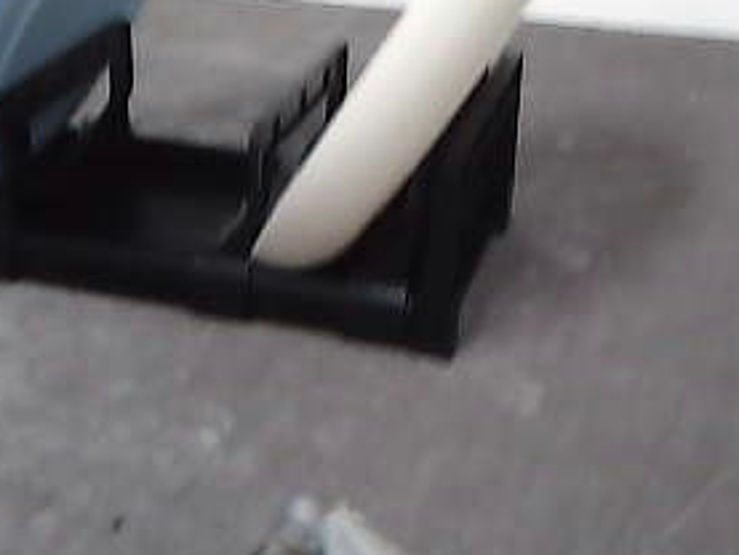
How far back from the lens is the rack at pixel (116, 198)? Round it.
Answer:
53 cm.
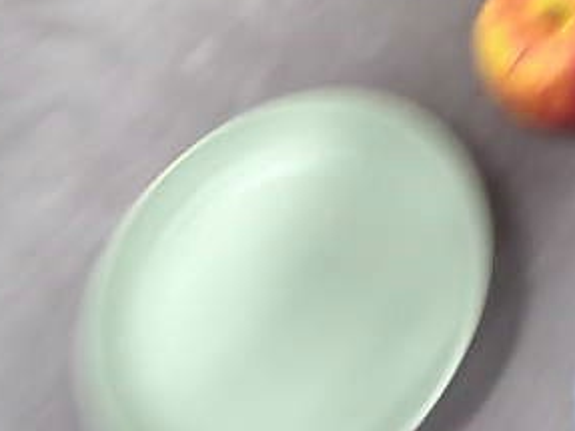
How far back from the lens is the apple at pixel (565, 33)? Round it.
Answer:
37 cm.
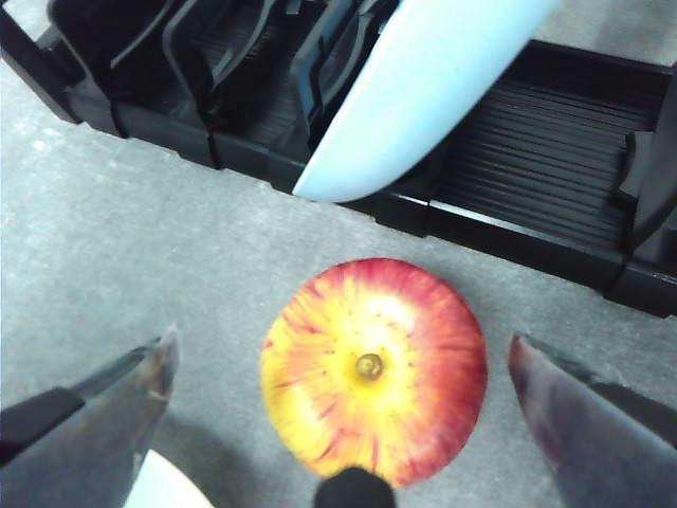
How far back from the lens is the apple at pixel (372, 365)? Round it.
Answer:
13 cm.
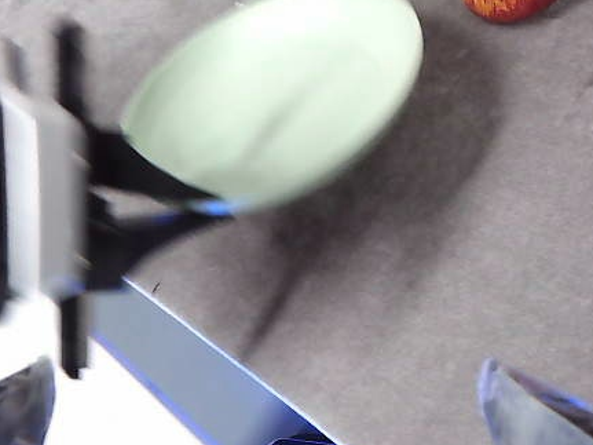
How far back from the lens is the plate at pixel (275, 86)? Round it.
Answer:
45 cm.
